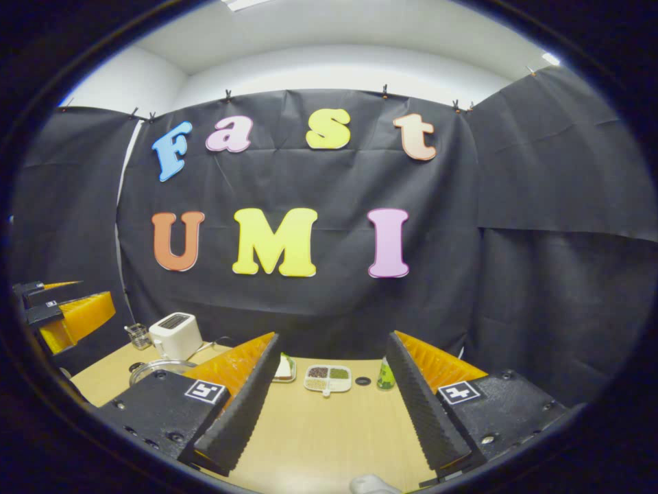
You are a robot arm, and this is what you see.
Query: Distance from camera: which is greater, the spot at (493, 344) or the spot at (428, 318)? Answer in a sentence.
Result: It would be the spot at (428, 318).
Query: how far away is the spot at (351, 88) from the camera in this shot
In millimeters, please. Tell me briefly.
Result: 874 millimeters from the camera.
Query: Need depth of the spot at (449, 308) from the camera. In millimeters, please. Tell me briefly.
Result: 844 millimeters.
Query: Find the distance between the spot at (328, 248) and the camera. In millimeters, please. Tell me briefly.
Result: Around 897 millimeters.
